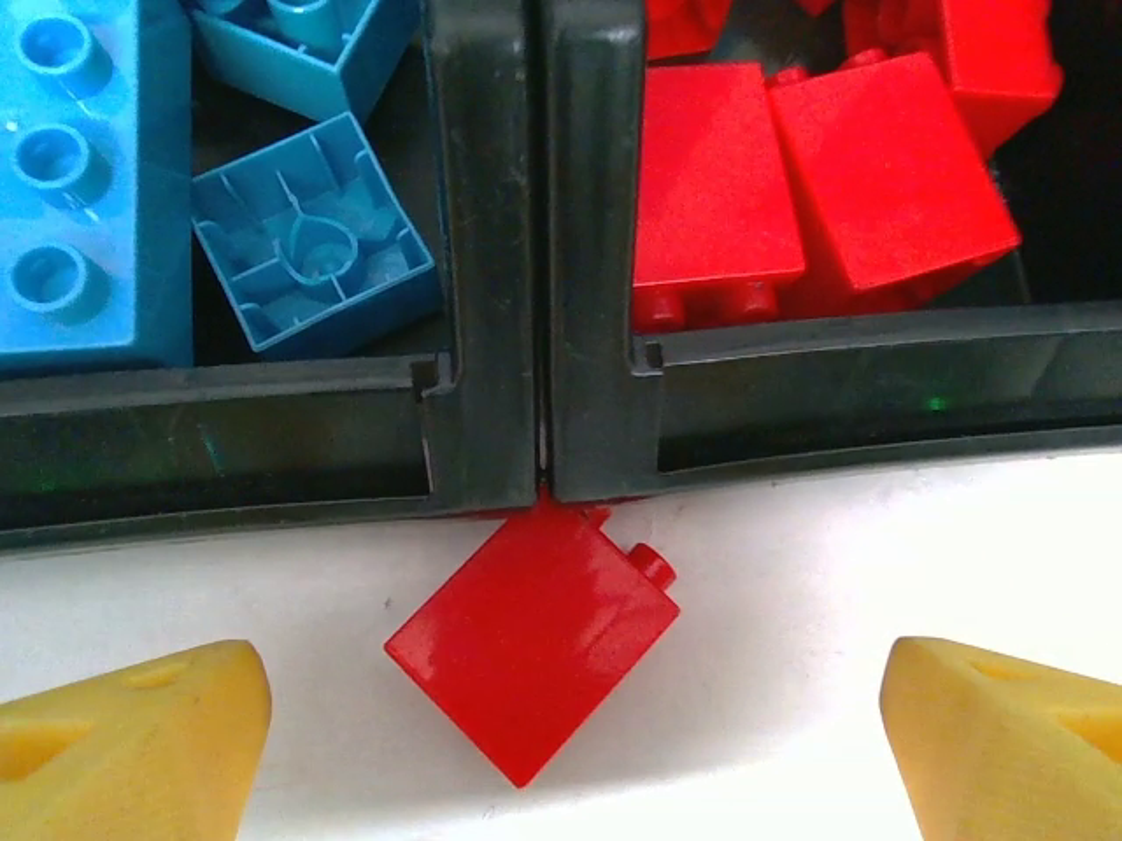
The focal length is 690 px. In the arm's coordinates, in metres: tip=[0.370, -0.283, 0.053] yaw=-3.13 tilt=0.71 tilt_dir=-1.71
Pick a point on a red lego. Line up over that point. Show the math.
Red lego: at (533, 640)
Going straight down, the gripper lands at: (559, 663)
Offset right in the image ≈ -0.004 m
Offset up in the image ≈ 0.004 m
Image right, in the arm's axes = (cos(yaw), sin(yaw)) = (cos(-3.13), sin(-3.13)) = (-1.000, -0.012)
Image up, in the arm's axes = (-sin(yaw), cos(yaw)) = (0.012, -1.000)
Move = offset right × image right + offset up × image up = -0.004 × (-1.000, -0.012) + 0.004 × (0.012, -1.000) = (0.004, -0.004) m
Goal = tip + move = (0.370, -0.283) + (0.004, -0.004) = (0.374, -0.287) m
Distance to move = √(0.004² + (-0.004)²) = 0.006 m
Lined up before the move (within 0.02 m)? 0.006 < 0.02, so yes
